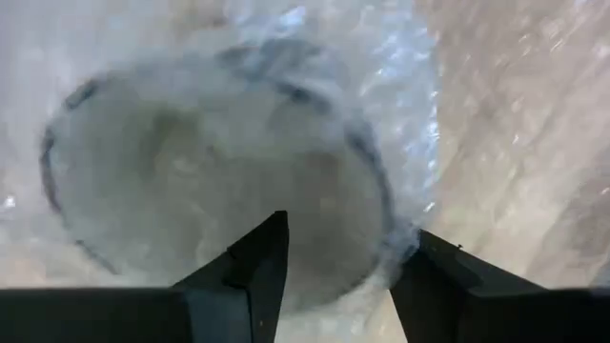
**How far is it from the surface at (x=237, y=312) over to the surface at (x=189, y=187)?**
About 14.6 centimeters.

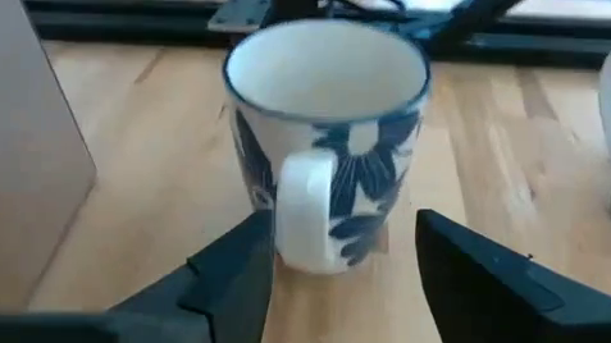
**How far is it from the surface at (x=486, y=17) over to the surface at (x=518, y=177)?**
About 15.8 centimeters.

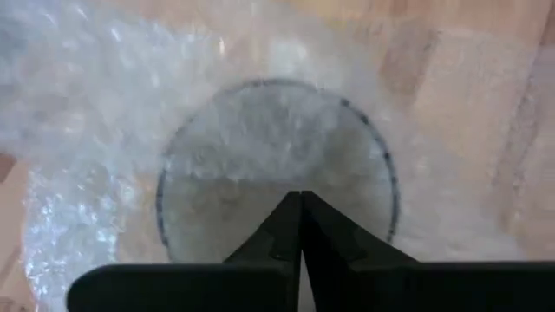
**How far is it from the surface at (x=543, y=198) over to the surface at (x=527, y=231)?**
About 2.6 centimeters.

